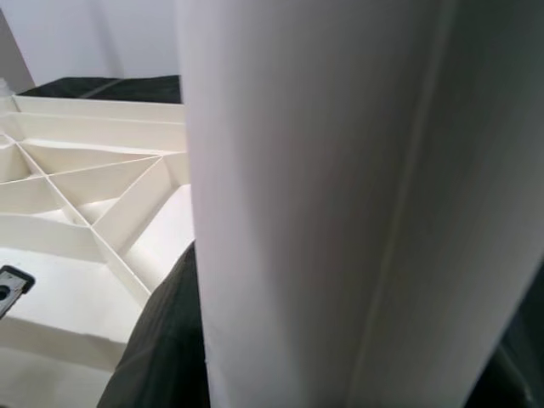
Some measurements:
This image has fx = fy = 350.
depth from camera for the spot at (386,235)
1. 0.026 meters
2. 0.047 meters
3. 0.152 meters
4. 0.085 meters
2

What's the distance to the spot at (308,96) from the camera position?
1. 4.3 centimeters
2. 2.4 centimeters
1

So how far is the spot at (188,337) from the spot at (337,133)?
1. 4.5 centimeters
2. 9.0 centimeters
1

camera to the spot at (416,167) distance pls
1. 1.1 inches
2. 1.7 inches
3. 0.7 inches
2

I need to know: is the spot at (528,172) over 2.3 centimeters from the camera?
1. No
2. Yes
2

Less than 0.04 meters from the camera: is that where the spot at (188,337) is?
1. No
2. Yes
1

